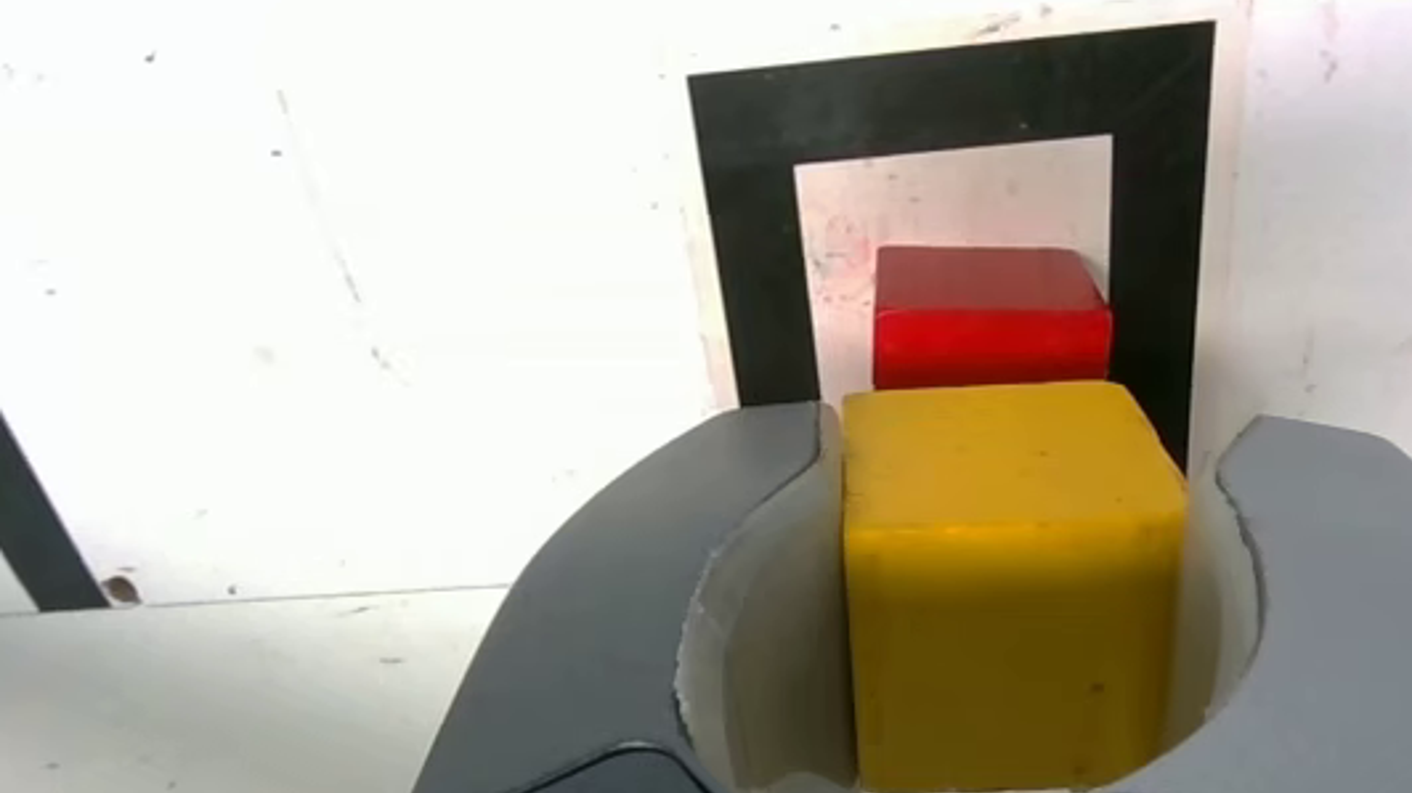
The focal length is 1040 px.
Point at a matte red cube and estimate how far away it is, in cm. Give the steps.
Location: (964, 314)
Edges: (874, 318), (1110, 318)
Apparent span = 1110 − 874 = 236 px
Actual span ≈ 4.0 cm
Depth = focal length × actual span / apparent span = 1040 × 4.0 / 236 = 17.6 cm
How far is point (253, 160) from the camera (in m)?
0.205
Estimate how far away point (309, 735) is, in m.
0.281
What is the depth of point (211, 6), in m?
0.191
